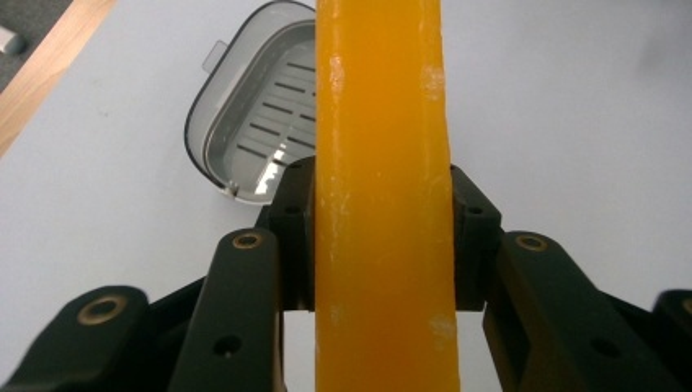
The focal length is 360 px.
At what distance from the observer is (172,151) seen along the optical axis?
0.845 feet

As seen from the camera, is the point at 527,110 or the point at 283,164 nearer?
the point at 283,164

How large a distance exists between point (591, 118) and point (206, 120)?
0.25 m

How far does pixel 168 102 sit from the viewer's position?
0.879 ft

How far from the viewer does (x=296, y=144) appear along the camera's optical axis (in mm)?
211

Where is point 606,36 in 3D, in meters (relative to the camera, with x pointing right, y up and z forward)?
(0.189, 0.116, 0.255)

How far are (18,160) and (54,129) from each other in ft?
0.11

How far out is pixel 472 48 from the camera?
259mm

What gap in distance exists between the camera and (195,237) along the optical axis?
0.24 metres

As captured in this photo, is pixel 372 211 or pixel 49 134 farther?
pixel 49 134

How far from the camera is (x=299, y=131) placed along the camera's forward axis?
21.4 centimetres

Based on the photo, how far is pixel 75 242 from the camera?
0.25m

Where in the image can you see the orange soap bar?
[381, 188]

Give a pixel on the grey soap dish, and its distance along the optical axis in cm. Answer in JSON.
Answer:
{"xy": [257, 123], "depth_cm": 22.6}

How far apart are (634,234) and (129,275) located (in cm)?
33.0

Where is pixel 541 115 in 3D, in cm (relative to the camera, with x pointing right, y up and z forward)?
(13.5, 5.6, 24.4)

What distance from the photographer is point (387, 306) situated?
7.6 cm

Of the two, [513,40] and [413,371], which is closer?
[413,371]

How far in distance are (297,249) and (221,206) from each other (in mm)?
182
